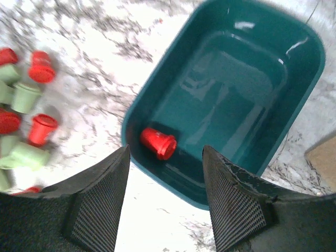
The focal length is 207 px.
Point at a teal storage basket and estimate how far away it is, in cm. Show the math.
Location: (294, 31)
Endpoints: (165, 187), (280, 10)
Apparent span = √((280 - 165)² + (187 - 10)²) = 211 px
True span ≈ 24.4 cm
Distance = focal length · true span / apparent span = 207 · 24.4 / 211 = 23.9 cm
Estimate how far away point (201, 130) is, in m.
0.293
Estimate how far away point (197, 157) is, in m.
0.288
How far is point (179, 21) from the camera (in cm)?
32.3
